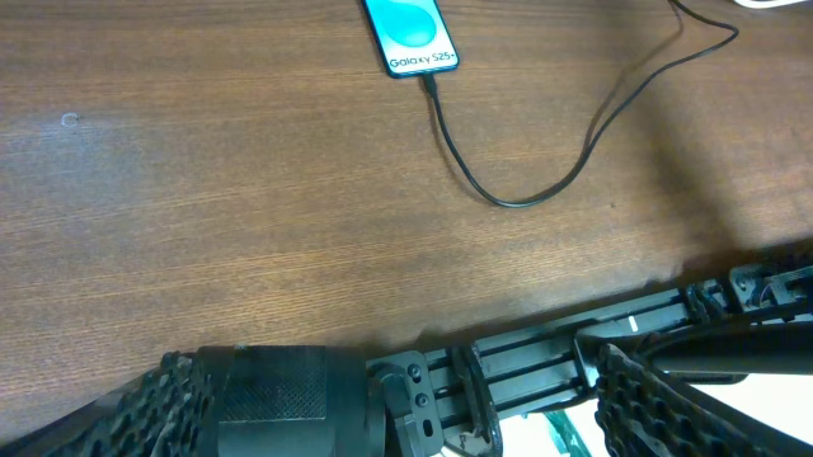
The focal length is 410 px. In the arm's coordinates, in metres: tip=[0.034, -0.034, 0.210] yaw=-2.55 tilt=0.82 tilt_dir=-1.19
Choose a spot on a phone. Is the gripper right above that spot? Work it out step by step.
Phone: at (416, 46)
Where the gripper would land: (335, 373)
Gap right in the picture ≈ 0.056 m
Gap up in the picture ≈ 0.304 m
Picture right, in the arm's axes = (cos(yaw), sin(yaw)) = (cos(-2.55), sin(-2.55)) = (-0.830, -0.558)
Picture up, in the arm's axes = (-sin(yaw), cos(yaw)) = (0.558, -0.830)
Move = gap right · picture right + gap up · picture up = 0.056 · (-0.830, -0.558) + 0.304 · (0.558, -0.830) = (0.123, -0.284) m
Goal = tip + move = (0.034, -0.034) + (0.123, -0.284) = (0.157, -0.318) m
Length of the move = √(0.123² + (-0.284)²) = 0.309 m
Lined up (within 0.02 m)? 0.309 ≥ 0.02, so no
